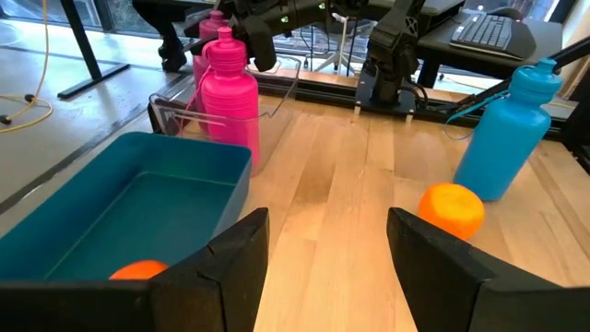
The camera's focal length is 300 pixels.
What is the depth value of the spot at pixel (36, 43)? 3085 millimeters
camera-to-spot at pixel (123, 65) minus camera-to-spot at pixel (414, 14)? 2311 millimeters
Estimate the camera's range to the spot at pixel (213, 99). 371 millimeters
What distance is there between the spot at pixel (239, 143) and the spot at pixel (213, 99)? 67 millimeters
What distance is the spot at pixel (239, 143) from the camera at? 404 millimeters
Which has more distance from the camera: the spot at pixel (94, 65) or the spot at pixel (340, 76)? the spot at pixel (94, 65)
